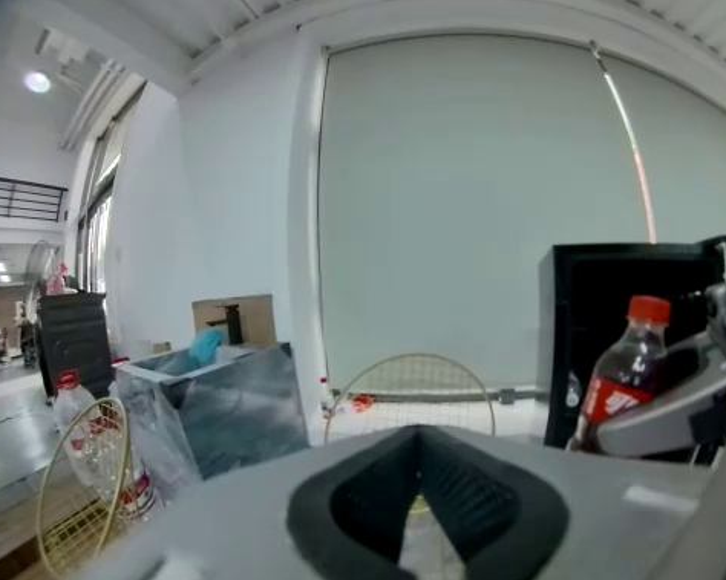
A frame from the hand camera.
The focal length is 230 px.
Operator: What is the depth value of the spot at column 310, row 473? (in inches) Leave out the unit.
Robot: 2.4
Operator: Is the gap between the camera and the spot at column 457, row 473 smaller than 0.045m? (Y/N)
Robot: N
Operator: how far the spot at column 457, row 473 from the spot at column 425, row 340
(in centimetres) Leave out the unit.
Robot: 100.2
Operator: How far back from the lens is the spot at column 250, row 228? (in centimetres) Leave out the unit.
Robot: 107.2
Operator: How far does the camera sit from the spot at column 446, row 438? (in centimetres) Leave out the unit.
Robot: 8.3
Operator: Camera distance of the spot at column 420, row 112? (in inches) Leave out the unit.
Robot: 40.5
